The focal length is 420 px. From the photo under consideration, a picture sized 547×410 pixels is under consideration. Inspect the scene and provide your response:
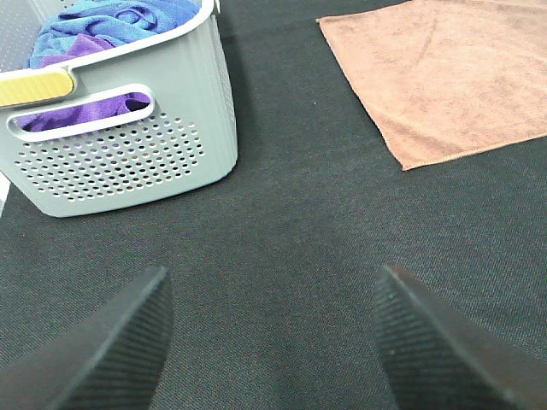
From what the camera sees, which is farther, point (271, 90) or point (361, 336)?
point (271, 90)

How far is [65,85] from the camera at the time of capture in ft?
1.06

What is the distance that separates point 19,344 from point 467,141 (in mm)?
500

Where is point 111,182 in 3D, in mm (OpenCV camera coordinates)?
(-163, -4, 431)

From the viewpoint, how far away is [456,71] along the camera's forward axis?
1.833 ft

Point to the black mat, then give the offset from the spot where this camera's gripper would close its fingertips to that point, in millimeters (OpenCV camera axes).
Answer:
(282, 240), offset (11, 23, 304)

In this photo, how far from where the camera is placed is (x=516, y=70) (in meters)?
0.55

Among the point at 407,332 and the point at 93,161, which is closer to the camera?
the point at 407,332

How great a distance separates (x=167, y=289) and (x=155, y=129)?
29.9 cm

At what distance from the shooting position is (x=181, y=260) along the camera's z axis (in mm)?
424

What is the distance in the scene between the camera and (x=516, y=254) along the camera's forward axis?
0.39m

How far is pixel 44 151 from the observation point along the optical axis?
1.262 ft

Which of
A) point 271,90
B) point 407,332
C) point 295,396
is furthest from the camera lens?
point 271,90

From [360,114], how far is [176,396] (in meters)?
0.37

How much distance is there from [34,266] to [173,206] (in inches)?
5.98

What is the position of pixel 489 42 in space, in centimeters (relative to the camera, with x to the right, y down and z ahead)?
(30.1, -20.0, 59.0)

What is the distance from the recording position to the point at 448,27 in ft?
2.04

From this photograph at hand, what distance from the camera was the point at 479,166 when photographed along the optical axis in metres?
0.46
